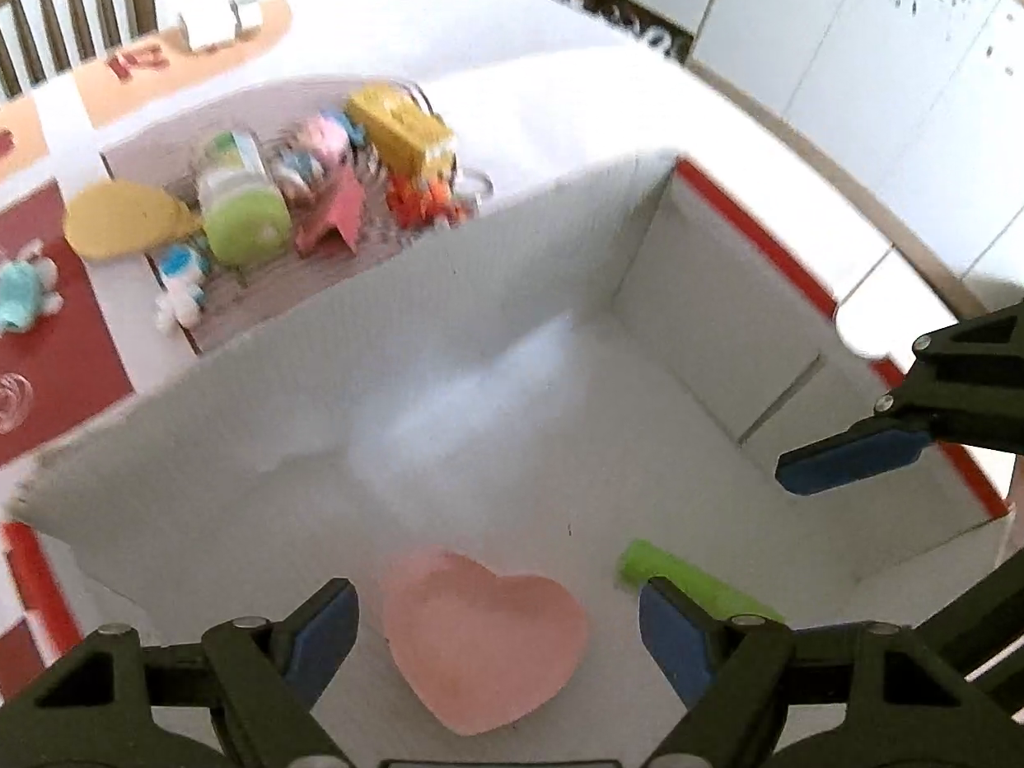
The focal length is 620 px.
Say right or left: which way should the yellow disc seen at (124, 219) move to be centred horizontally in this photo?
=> right
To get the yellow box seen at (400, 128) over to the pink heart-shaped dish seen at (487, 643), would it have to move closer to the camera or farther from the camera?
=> closer
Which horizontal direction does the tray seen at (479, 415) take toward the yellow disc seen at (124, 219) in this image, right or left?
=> left
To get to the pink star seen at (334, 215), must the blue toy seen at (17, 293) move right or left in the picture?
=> right
